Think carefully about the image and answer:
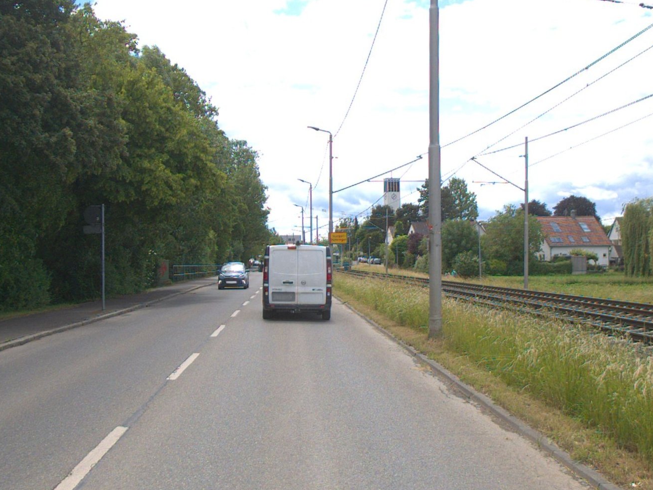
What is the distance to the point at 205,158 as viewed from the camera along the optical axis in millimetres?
33402

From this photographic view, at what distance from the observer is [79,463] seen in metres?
6.19

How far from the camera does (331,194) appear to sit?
4671cm

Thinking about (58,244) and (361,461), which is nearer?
(361,461)

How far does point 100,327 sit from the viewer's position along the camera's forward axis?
19.9 m

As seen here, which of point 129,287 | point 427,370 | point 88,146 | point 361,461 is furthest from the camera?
point 129,287

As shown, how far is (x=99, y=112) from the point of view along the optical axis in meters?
22.0

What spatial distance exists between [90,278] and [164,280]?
752 inches

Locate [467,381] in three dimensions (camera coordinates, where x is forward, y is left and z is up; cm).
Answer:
(1059, -185, -171)

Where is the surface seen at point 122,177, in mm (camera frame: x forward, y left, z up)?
(29279, 7478, 2365)

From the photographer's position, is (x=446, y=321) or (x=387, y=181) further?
(x=387, y=181)

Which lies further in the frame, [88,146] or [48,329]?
[88,146]

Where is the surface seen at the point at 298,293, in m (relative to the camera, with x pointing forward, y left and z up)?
(20.43, 0.71, -1.18)

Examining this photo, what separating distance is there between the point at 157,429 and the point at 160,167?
23798 millimetres

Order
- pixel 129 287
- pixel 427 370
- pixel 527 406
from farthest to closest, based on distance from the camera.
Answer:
pixel 129 287 > pixel 427 370 > pixel 527 406

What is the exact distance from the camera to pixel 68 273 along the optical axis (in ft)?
114

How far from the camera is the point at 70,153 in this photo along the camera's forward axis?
2035cm

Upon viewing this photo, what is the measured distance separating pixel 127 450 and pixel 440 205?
894cm

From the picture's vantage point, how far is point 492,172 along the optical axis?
47434 mm

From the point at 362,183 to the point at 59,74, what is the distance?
27525mm

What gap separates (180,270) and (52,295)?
1254 inches

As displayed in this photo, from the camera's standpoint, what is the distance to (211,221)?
6088 centimetres

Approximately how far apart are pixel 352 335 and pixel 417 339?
268 cm
